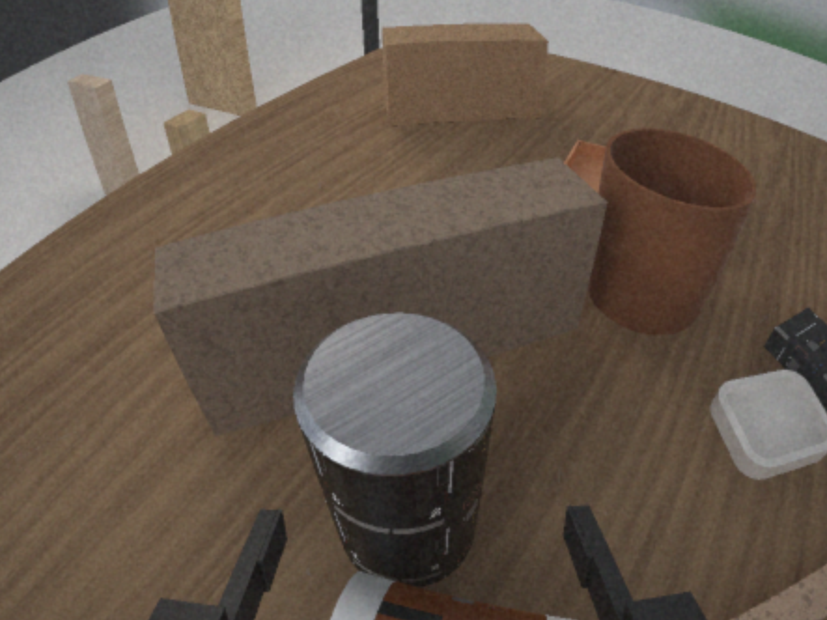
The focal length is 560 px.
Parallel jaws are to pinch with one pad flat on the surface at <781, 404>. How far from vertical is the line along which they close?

0°

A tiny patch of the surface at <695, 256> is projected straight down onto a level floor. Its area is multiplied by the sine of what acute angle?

3°

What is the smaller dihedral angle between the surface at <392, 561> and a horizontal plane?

90°

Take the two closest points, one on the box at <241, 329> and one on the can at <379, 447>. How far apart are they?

54 mm

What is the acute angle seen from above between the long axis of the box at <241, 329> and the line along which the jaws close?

20°

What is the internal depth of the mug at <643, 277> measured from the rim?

102 mm

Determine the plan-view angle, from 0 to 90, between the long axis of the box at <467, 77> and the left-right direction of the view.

7°

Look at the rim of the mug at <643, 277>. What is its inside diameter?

93 mm

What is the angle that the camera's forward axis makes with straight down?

46°

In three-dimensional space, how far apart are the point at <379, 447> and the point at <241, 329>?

125 mm

